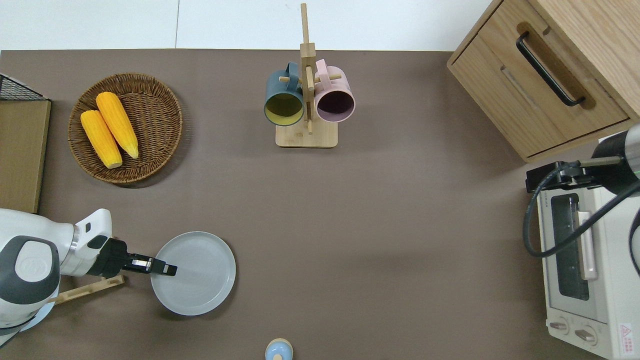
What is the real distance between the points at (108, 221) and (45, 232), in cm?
8.9
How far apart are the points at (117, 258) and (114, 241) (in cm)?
3.4
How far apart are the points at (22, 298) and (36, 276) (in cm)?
3.2
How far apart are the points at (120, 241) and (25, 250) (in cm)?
17.4
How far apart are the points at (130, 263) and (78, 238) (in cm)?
10.6
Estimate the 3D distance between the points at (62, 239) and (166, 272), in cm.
22.1
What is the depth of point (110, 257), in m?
0.651
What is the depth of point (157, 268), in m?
0.708
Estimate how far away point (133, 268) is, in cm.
69.9
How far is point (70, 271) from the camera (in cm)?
60.8
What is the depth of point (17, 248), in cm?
51.2
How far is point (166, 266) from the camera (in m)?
0.759
